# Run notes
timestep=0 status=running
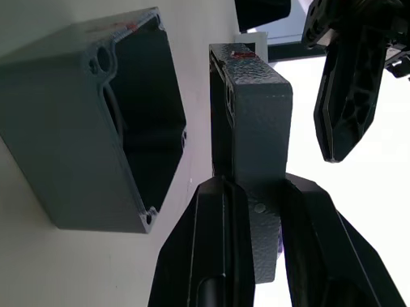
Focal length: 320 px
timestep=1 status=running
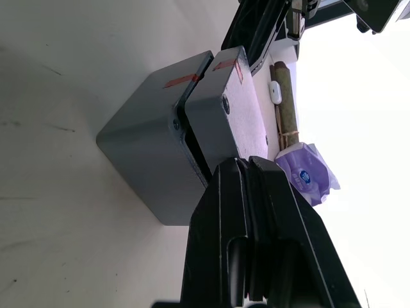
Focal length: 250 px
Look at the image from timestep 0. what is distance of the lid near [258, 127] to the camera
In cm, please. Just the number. 8.5
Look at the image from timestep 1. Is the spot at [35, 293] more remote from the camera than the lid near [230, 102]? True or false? false
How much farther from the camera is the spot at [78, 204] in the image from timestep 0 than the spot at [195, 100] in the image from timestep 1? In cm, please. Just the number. 2.1
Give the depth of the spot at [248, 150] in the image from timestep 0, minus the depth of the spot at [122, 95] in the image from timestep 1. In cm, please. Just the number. -3.4
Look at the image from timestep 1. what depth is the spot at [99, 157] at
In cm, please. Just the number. 10.2
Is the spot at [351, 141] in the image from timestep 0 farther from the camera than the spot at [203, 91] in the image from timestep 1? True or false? true
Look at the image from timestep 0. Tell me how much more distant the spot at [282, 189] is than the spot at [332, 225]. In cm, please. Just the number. 2.4
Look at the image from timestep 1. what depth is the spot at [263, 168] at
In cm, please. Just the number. 8.4
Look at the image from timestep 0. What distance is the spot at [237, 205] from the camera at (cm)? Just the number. 7.8
